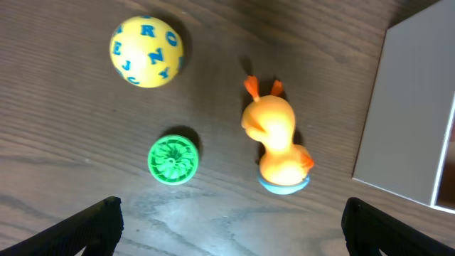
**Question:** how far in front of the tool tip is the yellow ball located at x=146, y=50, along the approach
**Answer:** approx. 13.2cm

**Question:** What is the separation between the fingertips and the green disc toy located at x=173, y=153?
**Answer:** approx. 15.1cm

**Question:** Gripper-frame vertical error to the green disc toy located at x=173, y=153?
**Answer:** 5.5cm down

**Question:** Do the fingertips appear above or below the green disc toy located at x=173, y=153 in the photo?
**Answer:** below

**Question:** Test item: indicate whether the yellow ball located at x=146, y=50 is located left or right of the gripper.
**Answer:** left

